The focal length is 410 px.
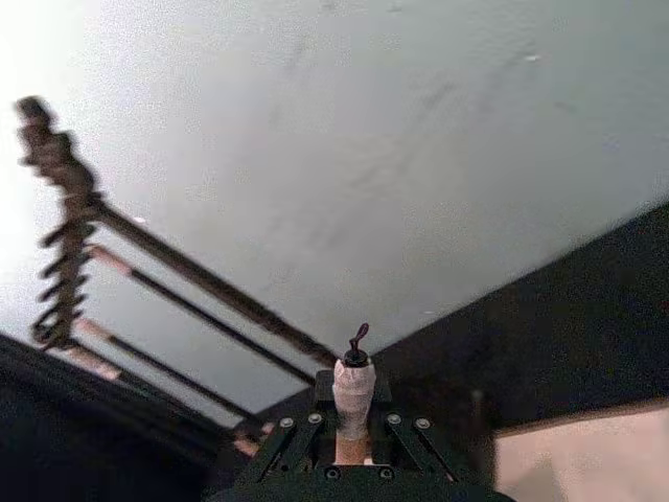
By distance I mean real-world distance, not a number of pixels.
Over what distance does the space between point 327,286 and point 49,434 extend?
0.854 m

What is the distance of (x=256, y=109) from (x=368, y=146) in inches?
4.07

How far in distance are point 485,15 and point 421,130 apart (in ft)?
0.299

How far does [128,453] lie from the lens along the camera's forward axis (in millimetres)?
990

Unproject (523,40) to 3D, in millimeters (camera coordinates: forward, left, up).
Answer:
(268, -126, 139)

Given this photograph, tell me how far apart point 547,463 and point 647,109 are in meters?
0.247

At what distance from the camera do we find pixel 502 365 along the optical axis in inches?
14.02

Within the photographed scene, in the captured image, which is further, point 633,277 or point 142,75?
point 142,75

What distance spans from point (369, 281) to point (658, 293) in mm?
274

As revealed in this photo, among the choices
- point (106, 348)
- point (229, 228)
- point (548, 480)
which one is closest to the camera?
point (548, 480)

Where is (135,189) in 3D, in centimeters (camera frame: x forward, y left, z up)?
(48.1, 23.1, 7.2)

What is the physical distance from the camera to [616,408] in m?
0.252

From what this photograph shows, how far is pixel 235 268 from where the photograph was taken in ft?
1.764

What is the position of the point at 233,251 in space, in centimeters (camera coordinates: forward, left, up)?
(51.5, 12.3, 0.0)

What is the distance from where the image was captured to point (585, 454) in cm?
25.1

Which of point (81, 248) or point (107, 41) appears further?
point (107, 41)

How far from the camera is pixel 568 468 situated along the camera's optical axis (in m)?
0.256

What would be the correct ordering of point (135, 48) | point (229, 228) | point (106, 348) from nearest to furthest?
point (135, 48) < point (229, 228) < point (106, 348)

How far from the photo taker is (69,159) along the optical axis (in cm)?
21.0

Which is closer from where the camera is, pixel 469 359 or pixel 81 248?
pixel 81 248

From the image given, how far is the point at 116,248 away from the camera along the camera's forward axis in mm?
585

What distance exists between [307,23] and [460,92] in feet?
0.402

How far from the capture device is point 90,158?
464mm
